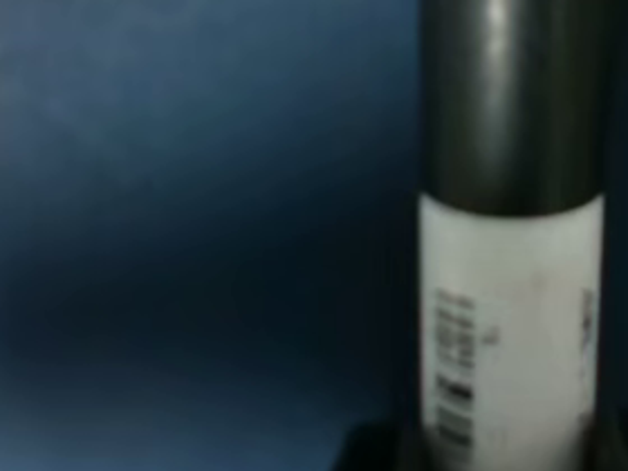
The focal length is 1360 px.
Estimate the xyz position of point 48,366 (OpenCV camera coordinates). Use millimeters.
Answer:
(-24, 12, 126)

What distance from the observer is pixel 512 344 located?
104mm

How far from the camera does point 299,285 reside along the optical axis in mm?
120

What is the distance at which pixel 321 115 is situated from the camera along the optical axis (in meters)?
0.114

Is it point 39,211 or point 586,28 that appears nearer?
point 586,28

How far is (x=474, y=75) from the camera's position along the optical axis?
0.097 meters

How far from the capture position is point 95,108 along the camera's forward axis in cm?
11.5

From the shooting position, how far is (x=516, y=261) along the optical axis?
0.102m

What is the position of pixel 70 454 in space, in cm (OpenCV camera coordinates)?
(-2.2, 2.0, 13.0)

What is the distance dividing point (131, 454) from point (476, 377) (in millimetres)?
38

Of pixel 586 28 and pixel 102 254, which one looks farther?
pixel 102 254

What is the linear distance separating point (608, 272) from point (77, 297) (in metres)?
0.047

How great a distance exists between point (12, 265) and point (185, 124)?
0.067 feet

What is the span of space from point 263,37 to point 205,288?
0.024m

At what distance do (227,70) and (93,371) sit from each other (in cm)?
3.1

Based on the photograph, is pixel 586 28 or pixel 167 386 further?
pixel 167 386

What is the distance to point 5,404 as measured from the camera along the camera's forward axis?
0.128 m

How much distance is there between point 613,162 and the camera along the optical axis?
4.44 inches

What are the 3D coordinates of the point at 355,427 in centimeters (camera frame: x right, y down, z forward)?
(0.4, 1.8, 12.6)

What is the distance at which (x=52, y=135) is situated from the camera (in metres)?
0.116

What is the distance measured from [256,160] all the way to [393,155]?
1.2 cm
